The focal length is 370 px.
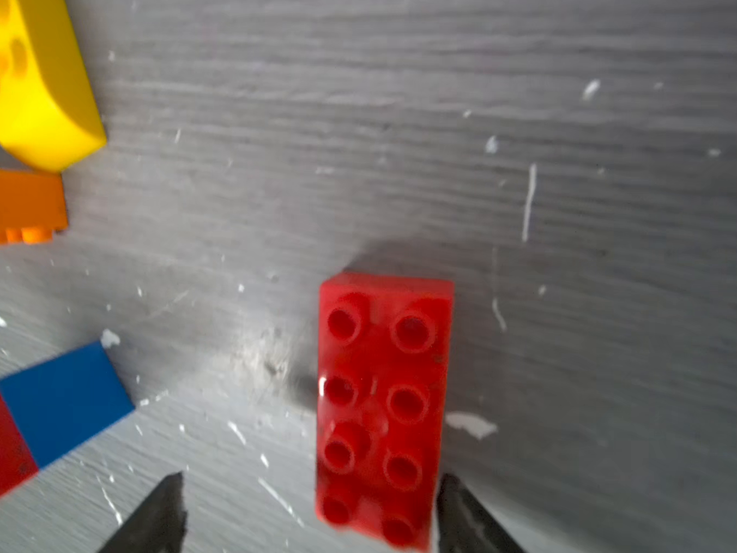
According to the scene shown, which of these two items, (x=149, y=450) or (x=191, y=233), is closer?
(x=191, y=233)

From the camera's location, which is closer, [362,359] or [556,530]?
[362,359]

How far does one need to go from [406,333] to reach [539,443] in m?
0.05

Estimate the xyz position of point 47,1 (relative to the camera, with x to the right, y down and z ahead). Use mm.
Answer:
(-106, -85, 108)

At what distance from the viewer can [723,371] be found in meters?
0.09

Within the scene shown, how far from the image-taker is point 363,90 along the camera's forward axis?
0.322 ft

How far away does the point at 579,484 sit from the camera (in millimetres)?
102

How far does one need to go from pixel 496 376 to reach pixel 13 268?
19.8 centimetres

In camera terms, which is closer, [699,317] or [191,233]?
[699,317]

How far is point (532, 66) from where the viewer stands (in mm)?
89

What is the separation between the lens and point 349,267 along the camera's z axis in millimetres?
106

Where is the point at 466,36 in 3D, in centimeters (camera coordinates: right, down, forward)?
(2.2, -5.2, 9.1)

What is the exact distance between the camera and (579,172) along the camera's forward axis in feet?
0.30

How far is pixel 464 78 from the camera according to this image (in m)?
0.09

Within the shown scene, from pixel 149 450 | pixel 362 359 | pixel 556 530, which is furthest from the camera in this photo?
pixel 149 450

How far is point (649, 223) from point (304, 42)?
93 millimetres

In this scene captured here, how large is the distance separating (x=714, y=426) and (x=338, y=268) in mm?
93

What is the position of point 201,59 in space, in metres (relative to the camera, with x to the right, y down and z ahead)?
(-0.051, -0.062, 0.107)

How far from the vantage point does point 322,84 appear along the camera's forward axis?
0.327 feet

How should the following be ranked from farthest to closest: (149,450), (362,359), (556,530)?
(149,450), (556,530), (362,359)

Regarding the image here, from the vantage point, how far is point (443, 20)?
0.301 ft

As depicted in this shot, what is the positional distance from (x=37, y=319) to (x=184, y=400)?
0.272 ft

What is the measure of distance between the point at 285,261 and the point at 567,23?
0.09 m
